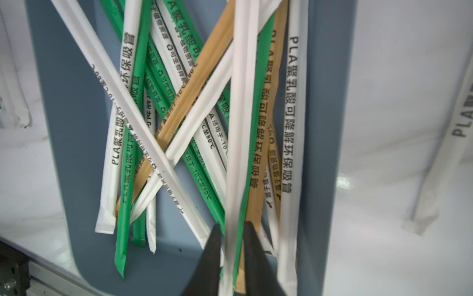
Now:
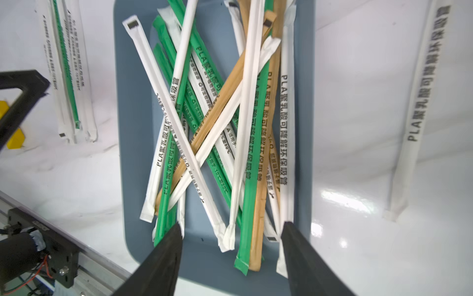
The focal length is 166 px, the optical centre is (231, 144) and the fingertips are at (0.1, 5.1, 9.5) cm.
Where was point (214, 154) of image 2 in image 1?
[192, 149]
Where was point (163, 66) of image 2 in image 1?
[110, 14]
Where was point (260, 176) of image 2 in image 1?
[256, 182]
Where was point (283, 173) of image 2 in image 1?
[286, 178]
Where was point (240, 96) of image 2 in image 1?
[230, 67]
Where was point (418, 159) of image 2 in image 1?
[461, 159]
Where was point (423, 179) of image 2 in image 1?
[462, 184]
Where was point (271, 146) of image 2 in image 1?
[271, 140]
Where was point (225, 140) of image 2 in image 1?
[207, 130]
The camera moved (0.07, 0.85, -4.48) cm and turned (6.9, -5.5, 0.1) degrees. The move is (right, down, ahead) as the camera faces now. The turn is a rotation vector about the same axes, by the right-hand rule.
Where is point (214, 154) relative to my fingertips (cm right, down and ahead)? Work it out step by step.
Same point in image 1: (192, 149)
Lens distortion: small
With the camera's turn undone = (192, 149) rotated by (-6.9, 5.5, -0.1) degrees = (208, 169)
Parallax in y = 169 - 154 = 15 px
Pixels from centre = 169 - 144 = 25 px
Depth = (focal length * move down - pixels from centre * move ahead) / parallax = (166 * 0.85 - 25 * (-4.48)) / 15 = (141.1 - (-112)) / 15 = 253.1 / 15 = 16.9 cm
Right of the camera = (x - centre x) * depth / focal length = (214 - 231) * 16.9 / 166 = -1.7 cm
Down from the camera = (y - centre y) * depth / focal length = (154 - 144) * 16.9 / 166 = 1.0 cm
Offset = (right, down, depth) - fingertips = (-1.7, 1.0, 16.9) - (0.1, 5.1, 9.5) = (-1.8, -4.1, 7.4) cm
If I closed now, would that point be between the fingertips? no
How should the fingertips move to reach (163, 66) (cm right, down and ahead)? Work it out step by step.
Same point in image 1: (110, 14)
Lens distortion: small
With the camera's turn undone = (110, 14) rotated by (-6.9, 5.5, -0.1) degrees = (141, 50)
Parallax in x = 141 - 163 = -22 px
Pixels from centre = 141 - 231 = -90 px
Depth = (focal length * move right - pixels from centre * move ahead) / parallax = (166 * 0.07 - (-90) * (-4.48)) / (-22) = (11.62 - 403.2) / (-22) = -391.58 / (-22) = 17.8 cm
Right of the camera ≈ -7.3 cm
Down from the camera ≈ -7.8 cm
Offset = (right, down, depth) - fingertips = (-7.3, -7.8, 17.8) - (0.1, 5.1, 9.5) = (-7.4, -12.9, 8.3) cm
If I closed now, would that point be between the fingertips? no
